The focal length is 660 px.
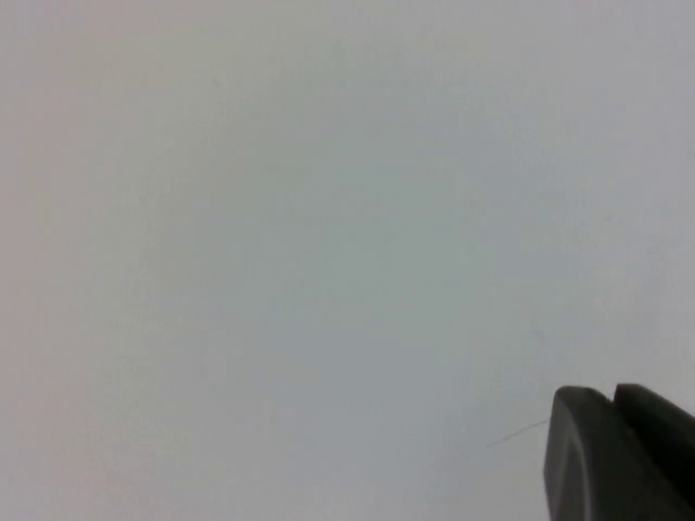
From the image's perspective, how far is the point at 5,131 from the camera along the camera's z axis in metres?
0.30

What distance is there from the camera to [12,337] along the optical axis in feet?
1.00

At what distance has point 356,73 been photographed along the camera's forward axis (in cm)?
30.1

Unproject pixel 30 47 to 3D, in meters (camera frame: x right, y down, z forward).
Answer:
(-0.146, -0.101, 0.305)

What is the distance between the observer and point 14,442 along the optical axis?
0.31 metres

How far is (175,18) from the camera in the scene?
30.6 centimetres

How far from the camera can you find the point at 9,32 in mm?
304

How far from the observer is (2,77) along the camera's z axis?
30.4 cm

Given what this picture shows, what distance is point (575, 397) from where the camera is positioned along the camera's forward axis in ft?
0.36

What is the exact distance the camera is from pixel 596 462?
0.09 meters
